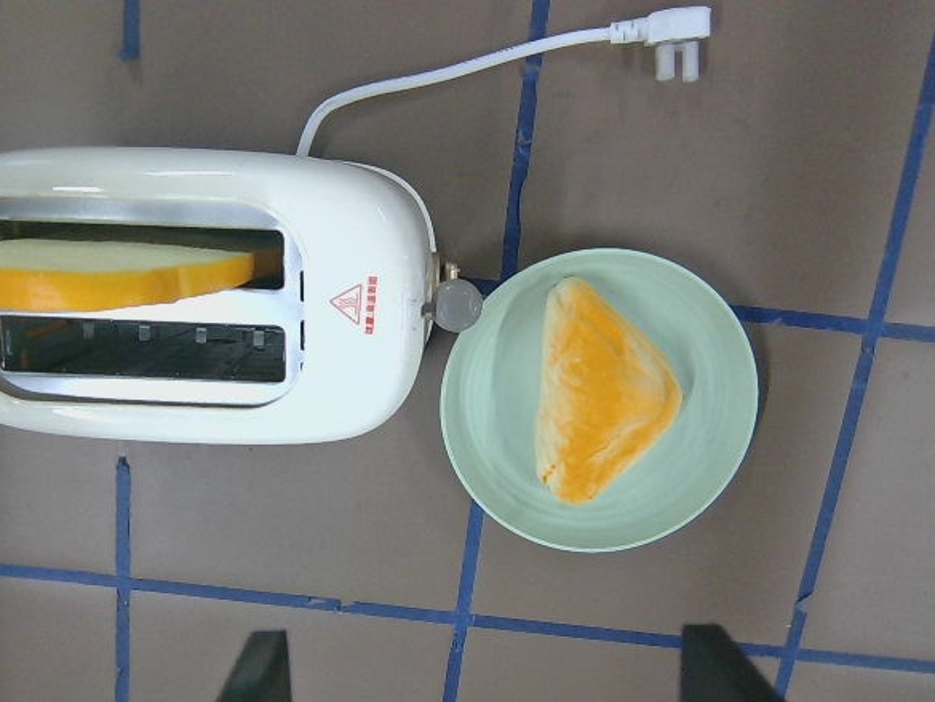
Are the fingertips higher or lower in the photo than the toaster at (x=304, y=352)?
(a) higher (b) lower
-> (b)
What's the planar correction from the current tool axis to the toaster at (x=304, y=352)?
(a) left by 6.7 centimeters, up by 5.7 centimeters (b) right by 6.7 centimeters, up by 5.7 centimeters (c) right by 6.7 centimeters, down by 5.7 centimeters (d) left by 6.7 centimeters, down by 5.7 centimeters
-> (a)
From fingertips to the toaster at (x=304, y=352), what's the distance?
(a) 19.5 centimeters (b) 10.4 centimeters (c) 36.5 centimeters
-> (a)
